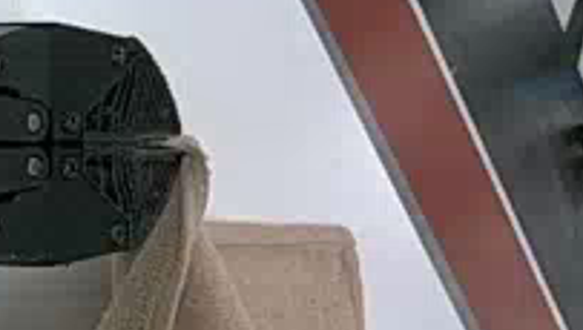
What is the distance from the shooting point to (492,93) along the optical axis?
3500 millimetres

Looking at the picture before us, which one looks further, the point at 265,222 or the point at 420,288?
the point at 420,288

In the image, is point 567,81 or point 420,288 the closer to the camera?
point 420,288

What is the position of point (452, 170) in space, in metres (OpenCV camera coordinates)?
(0.719, 0.026, 2.701)

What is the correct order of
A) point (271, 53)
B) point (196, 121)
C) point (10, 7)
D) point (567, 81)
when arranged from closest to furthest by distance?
point (10, 7) < point (196, 121) < point (271, 53) < point (567, 81)

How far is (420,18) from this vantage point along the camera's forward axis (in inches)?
115.40

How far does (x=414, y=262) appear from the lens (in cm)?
51.9

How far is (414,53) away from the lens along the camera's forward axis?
2.762 m

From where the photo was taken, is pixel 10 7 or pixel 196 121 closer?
pixel 10 7

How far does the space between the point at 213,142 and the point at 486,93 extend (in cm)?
329.8

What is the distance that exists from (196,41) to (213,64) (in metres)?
0.017

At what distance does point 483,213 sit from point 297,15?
255.2cm

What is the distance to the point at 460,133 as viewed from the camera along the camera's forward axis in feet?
9.567

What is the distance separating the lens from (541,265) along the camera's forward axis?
10.904 feet

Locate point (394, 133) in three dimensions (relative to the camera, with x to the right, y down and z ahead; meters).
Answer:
(0.404, -0.122, 2.373)

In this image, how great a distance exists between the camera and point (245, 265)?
35.9 cm

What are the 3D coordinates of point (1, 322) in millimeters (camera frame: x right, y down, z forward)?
(-107, 59, 254)

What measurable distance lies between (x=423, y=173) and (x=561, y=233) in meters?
1.832

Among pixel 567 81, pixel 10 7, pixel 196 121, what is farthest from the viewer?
pixel 567 81

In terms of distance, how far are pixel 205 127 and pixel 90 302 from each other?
12.6 cm

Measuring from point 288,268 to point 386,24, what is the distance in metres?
2.364

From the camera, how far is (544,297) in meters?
3.174

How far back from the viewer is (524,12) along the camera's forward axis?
4780 mm
